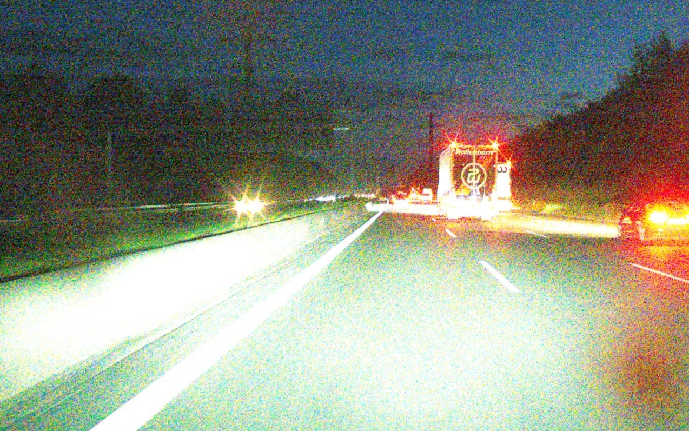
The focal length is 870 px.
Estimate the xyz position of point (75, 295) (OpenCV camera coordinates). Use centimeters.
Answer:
(-252, 71, 849)

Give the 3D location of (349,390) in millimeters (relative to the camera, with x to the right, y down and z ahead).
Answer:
(45, 1325, 7011)

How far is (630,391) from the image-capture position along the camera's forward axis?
688 cm

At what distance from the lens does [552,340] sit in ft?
30.3

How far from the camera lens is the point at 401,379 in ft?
24.1

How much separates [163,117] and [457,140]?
39.7 metres

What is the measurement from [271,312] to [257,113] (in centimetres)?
6874

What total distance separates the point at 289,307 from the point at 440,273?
5.80 metres

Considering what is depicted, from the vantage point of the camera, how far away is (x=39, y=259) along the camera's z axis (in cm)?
911

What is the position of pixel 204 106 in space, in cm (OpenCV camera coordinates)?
(-1252, -935, 7955)

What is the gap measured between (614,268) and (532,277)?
290 centimetres

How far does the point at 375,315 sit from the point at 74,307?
13.7 feet

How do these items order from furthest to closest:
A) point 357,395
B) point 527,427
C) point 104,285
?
point 104,285
point 357,395
point 527,427

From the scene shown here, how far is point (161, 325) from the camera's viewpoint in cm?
1059

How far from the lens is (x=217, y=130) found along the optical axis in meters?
78.2

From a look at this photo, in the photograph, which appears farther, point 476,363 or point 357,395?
point 476,363

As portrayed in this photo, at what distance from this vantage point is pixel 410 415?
6268 mm

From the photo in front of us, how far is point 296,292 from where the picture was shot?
1399 centimetres

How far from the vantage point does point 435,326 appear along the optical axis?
1037cm

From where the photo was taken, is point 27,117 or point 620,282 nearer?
point 620,282

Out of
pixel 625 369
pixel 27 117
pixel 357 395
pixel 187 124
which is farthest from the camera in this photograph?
pixel 187 124

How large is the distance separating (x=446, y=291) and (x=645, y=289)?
341 centimetres

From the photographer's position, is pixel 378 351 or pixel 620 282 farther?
pixel 620 282
